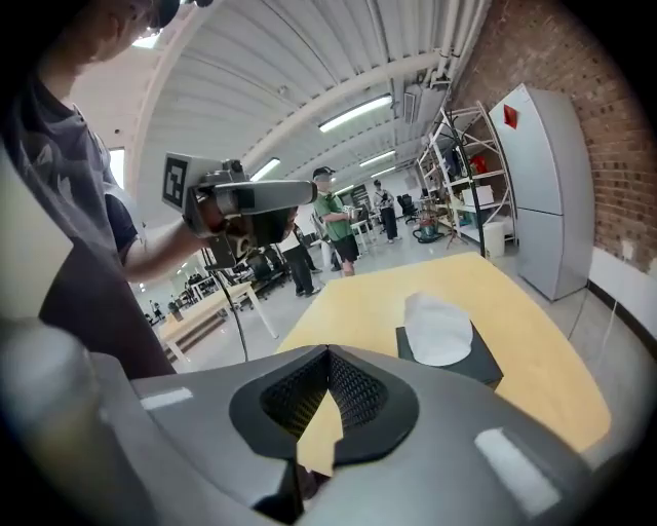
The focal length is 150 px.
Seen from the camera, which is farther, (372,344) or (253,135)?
(253,135)

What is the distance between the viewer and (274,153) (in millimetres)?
2710

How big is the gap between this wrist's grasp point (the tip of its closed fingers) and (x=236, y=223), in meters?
0.165

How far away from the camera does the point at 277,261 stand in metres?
4.354

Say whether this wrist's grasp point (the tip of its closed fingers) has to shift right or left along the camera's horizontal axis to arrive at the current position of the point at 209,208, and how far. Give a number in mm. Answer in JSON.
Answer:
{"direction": "left", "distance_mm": 123}

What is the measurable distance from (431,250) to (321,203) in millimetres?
2221

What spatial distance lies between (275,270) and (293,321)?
241.1cm

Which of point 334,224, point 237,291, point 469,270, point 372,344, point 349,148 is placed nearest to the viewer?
point 372,344

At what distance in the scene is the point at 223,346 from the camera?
6.787ft

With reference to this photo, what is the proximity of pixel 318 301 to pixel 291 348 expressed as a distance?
228mm

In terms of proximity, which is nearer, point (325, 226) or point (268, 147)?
point (325, 226)

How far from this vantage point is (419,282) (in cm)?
44.2

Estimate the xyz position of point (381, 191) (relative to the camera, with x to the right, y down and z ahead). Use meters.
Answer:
(1.347, -1.941, 3.591)

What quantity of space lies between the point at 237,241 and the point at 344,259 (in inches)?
69.83

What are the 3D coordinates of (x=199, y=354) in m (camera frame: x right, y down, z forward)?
(-2.206, 1.491, 2.001)

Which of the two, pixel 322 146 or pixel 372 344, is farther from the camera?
pixel 322 146

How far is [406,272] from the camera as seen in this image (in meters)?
0.533

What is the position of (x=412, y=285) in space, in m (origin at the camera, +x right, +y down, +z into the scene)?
(0.260, 0.053, 0.445)

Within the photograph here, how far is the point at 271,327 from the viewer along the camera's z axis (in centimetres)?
177.4

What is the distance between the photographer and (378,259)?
10.726 ft

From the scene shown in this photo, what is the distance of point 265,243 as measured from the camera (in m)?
0.205

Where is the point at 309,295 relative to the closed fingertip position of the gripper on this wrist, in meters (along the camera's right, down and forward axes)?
(-0.334, 0.445, 2.686)

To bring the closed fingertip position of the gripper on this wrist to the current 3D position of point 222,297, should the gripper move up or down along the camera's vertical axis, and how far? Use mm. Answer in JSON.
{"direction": "down", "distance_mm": 247}

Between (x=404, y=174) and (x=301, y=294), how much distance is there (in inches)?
239.21

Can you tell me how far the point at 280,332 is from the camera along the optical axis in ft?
6.461

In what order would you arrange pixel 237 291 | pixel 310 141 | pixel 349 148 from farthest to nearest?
pixel 349 148
pixel 310 141
pixel 237 291

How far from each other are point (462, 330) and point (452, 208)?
334.2 cm
